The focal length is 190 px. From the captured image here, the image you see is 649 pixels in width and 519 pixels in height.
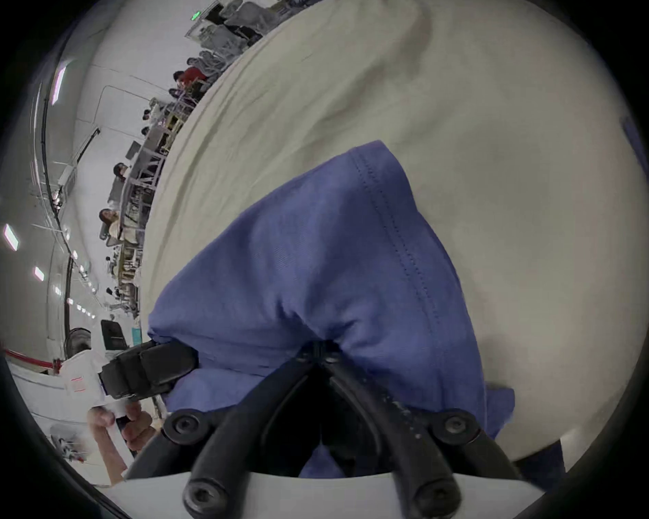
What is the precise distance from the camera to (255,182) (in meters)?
0.17

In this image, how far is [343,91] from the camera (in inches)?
5.06

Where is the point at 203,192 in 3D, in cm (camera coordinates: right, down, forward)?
(-18.9, -10.5, 25.5)

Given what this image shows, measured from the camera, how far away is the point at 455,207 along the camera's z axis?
0.08 m

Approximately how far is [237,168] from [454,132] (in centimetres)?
22.0

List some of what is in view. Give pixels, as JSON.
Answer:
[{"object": "shirt", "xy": [314, 262]}]

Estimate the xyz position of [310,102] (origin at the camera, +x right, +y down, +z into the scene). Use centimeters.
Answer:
(-1.4, -15.4, 15.0)

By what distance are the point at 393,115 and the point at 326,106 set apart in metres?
0.07

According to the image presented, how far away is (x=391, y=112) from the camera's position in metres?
0.10

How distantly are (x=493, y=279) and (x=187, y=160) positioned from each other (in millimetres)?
605

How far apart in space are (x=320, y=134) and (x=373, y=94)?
55 mm

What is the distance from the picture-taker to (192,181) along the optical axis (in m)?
0.30

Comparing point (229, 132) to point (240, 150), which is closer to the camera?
point (240, 150)

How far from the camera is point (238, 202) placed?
185 mm

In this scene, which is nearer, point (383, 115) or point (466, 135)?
point (466, 135)

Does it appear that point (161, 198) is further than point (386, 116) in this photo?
Yes

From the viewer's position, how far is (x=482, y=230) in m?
0.07

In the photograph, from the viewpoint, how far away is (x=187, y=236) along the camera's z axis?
10.55 inches
